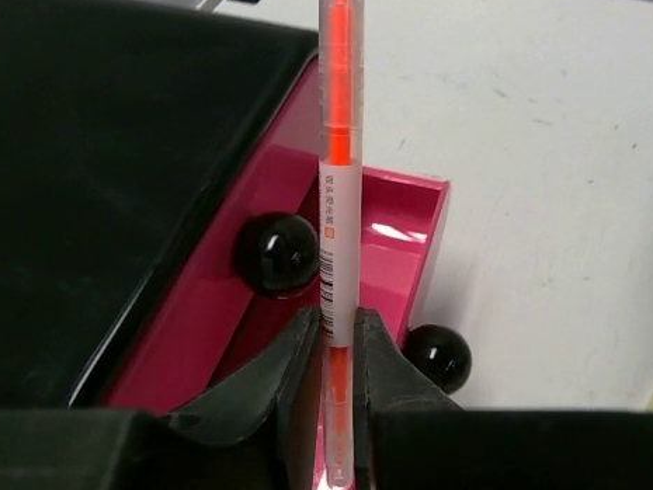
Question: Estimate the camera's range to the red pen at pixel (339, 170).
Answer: Around 12.5 cm.

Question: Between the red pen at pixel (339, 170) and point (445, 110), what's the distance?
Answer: Approximately 33.8 cm.

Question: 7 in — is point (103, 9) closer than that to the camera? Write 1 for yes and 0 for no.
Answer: 0

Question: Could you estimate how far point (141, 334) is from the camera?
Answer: Depth: 15.0 cm.

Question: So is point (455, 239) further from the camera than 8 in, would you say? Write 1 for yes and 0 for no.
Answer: 1

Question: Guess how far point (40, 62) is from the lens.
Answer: Close to 21.0 cm.

